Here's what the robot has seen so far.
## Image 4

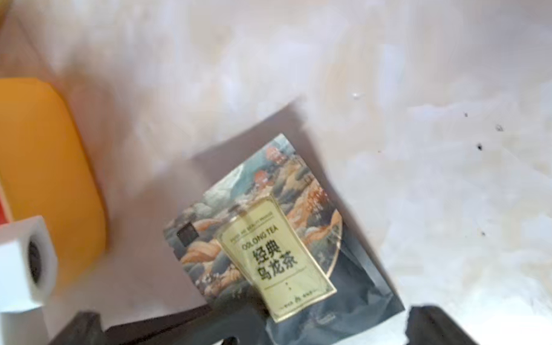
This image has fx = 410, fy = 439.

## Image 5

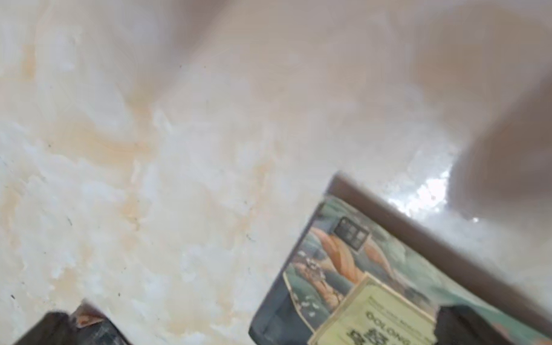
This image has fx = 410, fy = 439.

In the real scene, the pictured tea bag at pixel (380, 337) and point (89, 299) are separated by 16.7 cm, point to point.
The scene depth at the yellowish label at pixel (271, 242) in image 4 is 20.5 cm.
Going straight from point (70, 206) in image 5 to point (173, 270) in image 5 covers 6.4 cm.
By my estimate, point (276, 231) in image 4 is 20.2 cm from the camera.
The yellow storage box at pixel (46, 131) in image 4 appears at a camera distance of 25.5 cm.
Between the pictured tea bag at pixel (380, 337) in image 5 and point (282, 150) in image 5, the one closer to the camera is point (282, 150) in image 5.
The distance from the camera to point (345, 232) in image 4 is 18.6 cm.
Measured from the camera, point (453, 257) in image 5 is 12.7 cm away.
